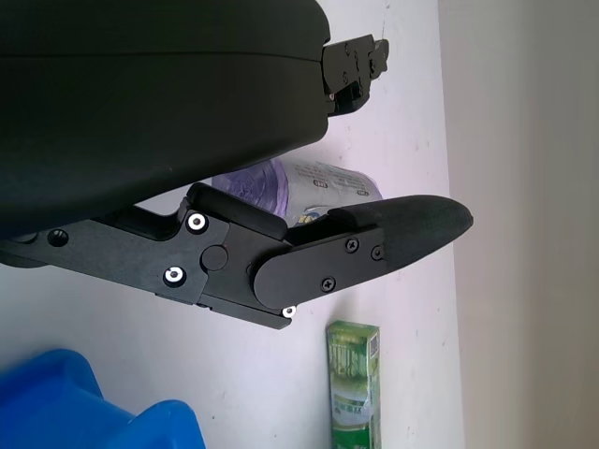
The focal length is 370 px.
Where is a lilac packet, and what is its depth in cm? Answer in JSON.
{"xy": [318, 182], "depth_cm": 19.0}
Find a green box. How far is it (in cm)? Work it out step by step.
Pixel: (354, 383)
Endpoints: (329, 384), (379, 384)
Apparent span = 379 − 329 = 50 px
Actual span ≈ 3.6 cm
Distance from the camera = focal length × actual span / apparent span = 370 × 3.6 / 50 = 26.6 cm
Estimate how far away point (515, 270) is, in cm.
46.9
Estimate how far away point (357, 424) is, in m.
0.263
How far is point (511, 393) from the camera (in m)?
0.519
